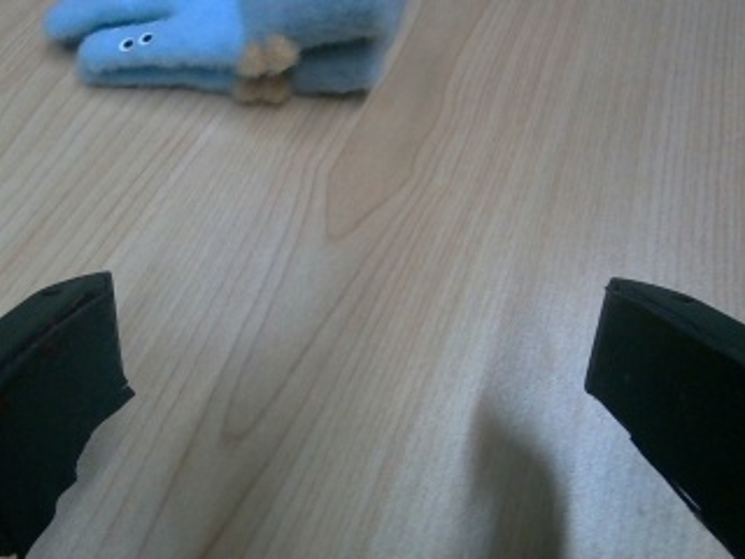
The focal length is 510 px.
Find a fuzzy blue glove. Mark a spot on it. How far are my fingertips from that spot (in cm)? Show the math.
Where the fingertips would meet: pixel (350, 313), depth ≈ 11.4 cm
Fuzzy blue glove: pixel (264, 50), depth ≈ 15.3 cm
Forward = object depth - fingertip depth = 15.3 - 11.4 = 3.9 cm
Right of the fingertips ≈ -2.3 cm
Down from the fingertips ≈ -7.7 cm
Total distance = sqrt(forward^2 + right^2 + down^2) = sqrt(3.9^2 + (-2.3)^2 + (-7.7)^2) = 8.9 cm
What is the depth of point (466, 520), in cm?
10.1
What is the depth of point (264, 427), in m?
0.112
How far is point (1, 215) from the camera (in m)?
0.147
